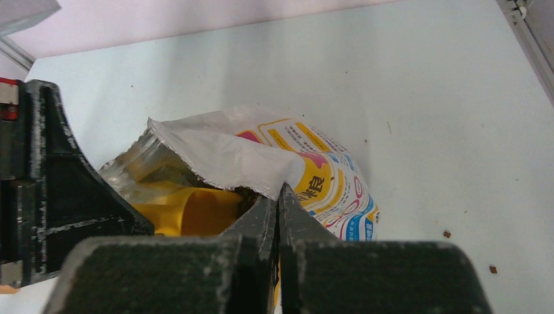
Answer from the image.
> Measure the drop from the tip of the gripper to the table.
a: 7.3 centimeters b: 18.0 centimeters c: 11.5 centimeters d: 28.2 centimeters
d
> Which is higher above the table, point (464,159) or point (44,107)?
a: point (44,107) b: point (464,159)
a
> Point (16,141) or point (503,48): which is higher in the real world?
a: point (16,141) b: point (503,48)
a
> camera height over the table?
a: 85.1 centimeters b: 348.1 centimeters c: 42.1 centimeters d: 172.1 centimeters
c
